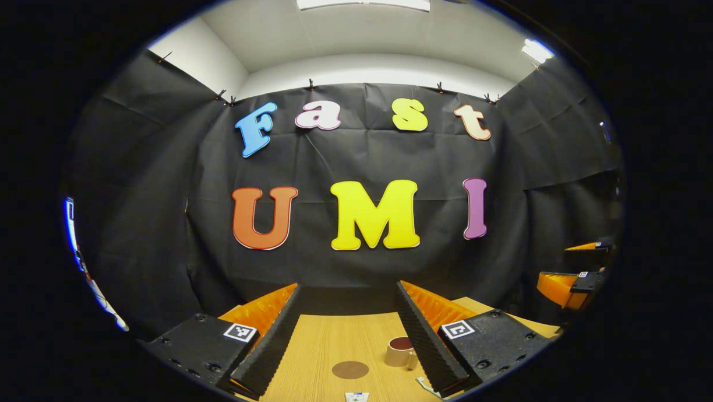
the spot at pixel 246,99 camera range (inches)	30
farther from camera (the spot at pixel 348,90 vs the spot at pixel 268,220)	spot at pixel 348,90
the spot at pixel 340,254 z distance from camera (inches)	26
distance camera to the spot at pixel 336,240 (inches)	26
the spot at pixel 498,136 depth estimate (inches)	28
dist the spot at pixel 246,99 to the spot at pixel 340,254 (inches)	41
